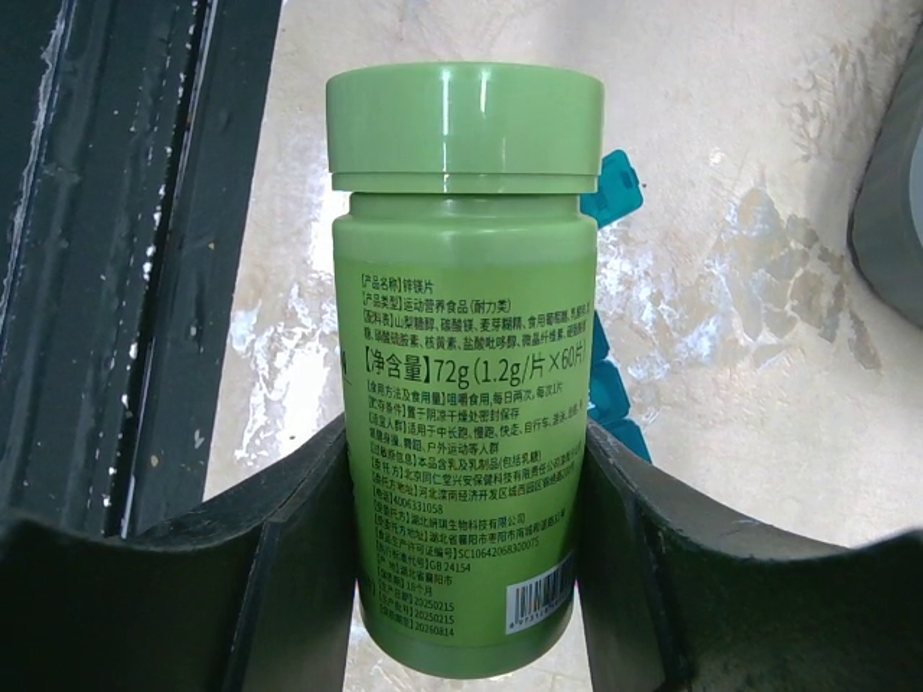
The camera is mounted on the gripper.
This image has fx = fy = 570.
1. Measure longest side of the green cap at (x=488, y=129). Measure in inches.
1.8 in
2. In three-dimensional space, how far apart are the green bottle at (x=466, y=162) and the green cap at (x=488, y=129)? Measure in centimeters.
0.6 cm
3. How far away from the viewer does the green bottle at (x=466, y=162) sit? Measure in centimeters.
8.3 cm
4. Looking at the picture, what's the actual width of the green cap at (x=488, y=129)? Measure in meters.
0.018 m
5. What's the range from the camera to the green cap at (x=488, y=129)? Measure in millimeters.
82 mm
